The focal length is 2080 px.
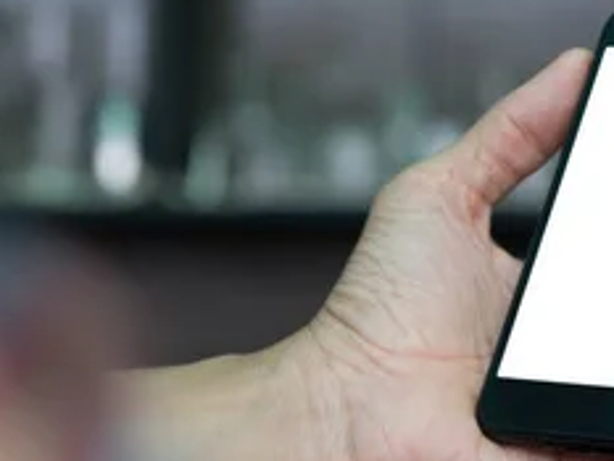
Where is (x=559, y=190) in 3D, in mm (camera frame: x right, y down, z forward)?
(102, -16, 835)

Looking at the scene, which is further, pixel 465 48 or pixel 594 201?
pixel 465 48

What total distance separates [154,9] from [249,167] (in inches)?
8.7

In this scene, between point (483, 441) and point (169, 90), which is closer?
point (483, 441)

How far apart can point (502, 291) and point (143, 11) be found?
71.6 inches

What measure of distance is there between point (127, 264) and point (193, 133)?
197 millimetres

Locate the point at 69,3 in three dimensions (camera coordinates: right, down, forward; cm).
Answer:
(-29, -28, 260)

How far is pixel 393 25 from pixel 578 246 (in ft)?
6.22

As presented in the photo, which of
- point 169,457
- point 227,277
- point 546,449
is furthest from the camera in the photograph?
point 227,277

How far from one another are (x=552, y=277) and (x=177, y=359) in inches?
64.5

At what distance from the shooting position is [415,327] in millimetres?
840

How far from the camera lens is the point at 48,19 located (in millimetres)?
2545

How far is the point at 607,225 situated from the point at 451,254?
8 centimetres

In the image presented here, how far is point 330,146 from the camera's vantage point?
249cm

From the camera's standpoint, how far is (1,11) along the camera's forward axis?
2.54 m

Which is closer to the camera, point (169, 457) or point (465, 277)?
point (169, 457)

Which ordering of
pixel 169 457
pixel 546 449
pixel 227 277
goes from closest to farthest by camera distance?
pixel 169 457
pixel 546 449
pixel 227 277

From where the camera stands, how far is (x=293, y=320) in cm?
245

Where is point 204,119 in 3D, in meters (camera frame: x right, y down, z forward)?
(-0.13, -0.14, 2.60)

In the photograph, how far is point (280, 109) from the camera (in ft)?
8.28

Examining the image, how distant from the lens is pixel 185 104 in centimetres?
253

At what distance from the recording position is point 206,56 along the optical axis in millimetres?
2658

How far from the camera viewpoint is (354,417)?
81 centimetres
